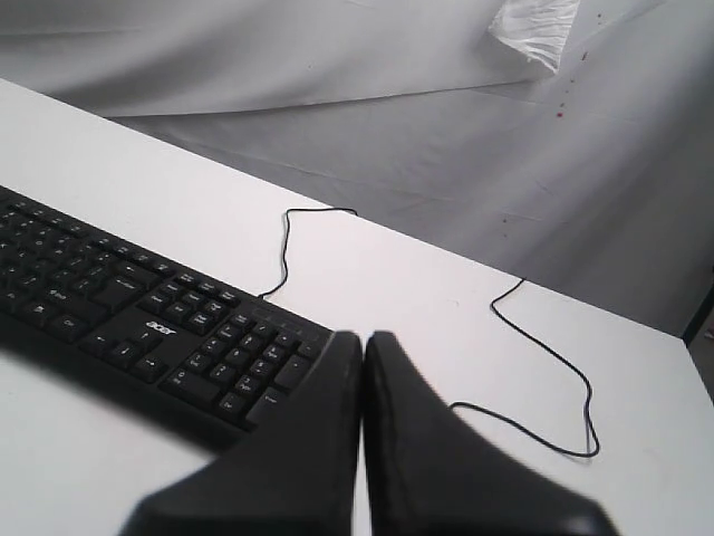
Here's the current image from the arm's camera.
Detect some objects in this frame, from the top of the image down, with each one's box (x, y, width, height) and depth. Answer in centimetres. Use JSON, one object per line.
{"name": "black keyboard", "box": [0, 186, 332, 262], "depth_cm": 37.8}
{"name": "thin black cable", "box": [450, 278, 150, 180], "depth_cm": 46.0}

